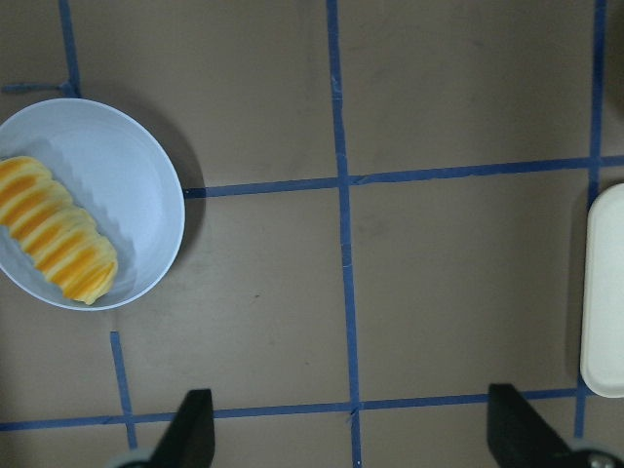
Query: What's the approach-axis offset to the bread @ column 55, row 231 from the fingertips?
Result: 25.7 centimetres
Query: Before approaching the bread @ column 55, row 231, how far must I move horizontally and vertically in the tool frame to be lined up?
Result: 24.9 centimetres to the left, 3.2 centimetres up
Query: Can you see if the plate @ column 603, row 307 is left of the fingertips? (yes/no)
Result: No
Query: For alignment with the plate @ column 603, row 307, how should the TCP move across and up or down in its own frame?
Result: 27.9 centimetres to the right, 4.9 centimetres down
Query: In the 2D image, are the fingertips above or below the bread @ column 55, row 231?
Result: Below
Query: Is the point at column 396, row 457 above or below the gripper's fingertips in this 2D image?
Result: Below
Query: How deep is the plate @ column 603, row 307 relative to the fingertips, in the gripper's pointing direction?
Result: 29.4 centimetres
